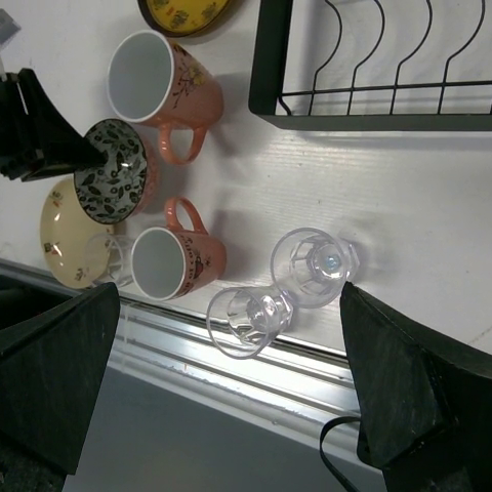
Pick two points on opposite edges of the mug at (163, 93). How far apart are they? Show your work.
True size ~ 11.2 cm
Edges: (117, 49), (205, 133)
Apparent size = sqrt((205 - 117)**2 + (133 - 49)**2) = 122 px
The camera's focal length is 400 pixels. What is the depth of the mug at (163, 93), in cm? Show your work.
Depth = focal length * true size / apparent size = 400 * 11.2 / 122 = 36.7 cm
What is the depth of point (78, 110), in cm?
55.3
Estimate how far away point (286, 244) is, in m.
0.402
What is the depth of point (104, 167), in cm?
45.5
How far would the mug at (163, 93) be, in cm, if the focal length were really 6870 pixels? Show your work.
Depth = focal length * true size / apparent size = 6870 * 11.2 / 122 = 630.7 cm
